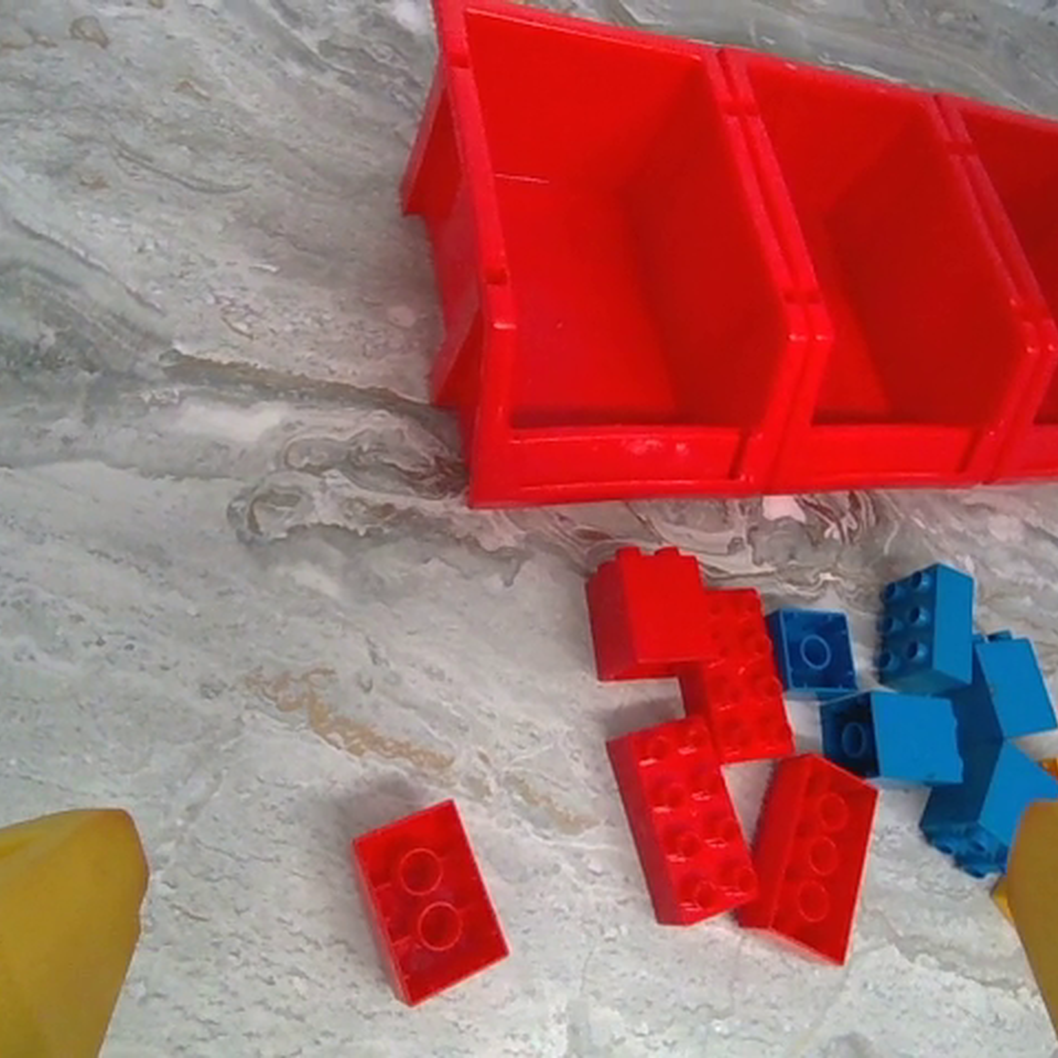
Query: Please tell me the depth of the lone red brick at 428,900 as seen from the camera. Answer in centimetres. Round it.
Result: It's roughly 25 centimetres from the lens.
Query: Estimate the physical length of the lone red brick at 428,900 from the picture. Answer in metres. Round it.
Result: Maybe 0.05 metres.
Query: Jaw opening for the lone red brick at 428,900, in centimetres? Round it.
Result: About 3 centimetres, judging by the image.
